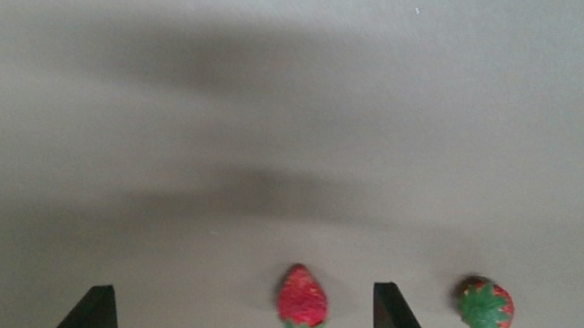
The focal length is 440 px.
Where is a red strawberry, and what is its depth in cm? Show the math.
Pixel: (301, 299)
Edges: (275, 298), (327, 298)
Size in pixels = 327 − 275 = 52 px
Physical size ≈ 3.1 cm
Distance = focal length × physical size / size in pixels = 440 × 3.1 / 52 = 26.2 cm
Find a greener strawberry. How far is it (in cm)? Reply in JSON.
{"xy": [487, 305], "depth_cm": 25.7}
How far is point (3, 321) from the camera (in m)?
0.285
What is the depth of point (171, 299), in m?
0.282
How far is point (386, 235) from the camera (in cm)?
27.1
